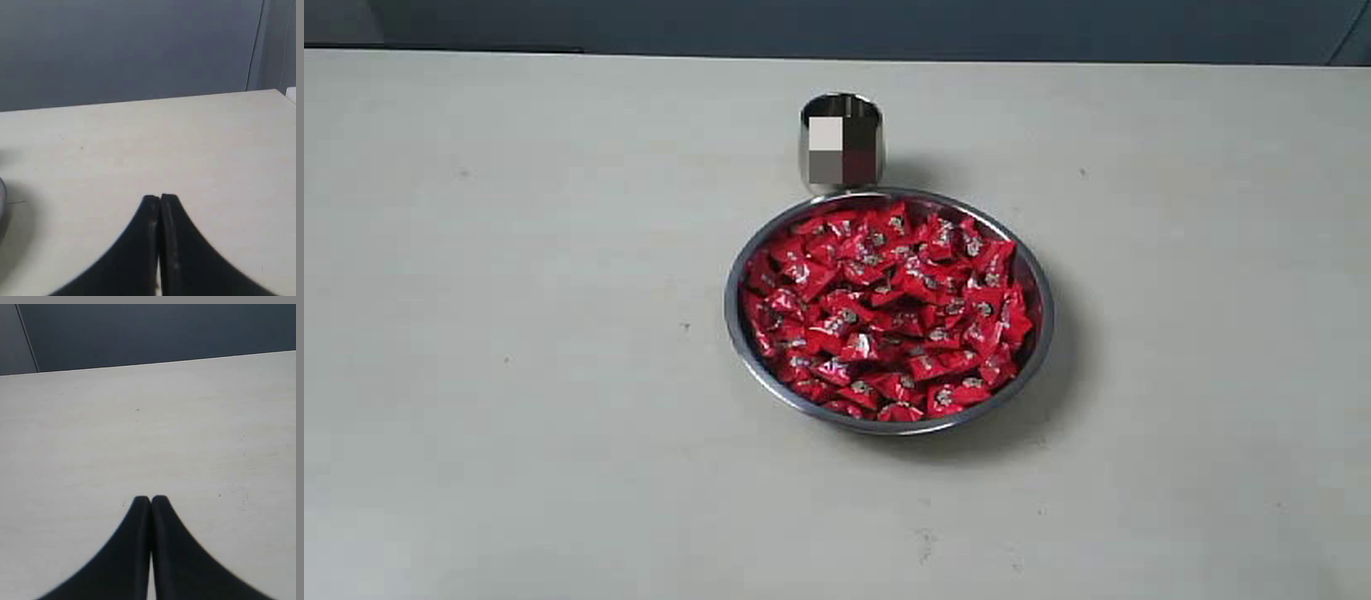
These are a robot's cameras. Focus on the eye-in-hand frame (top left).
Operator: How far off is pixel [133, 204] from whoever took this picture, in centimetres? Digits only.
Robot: 41.5
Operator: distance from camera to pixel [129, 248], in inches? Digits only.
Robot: 3.1
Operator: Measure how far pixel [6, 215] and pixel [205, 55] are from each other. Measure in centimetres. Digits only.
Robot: 72.5
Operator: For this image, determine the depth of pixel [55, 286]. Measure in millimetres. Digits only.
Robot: 324
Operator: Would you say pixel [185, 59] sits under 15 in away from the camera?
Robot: no
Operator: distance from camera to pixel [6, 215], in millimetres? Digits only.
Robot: 412
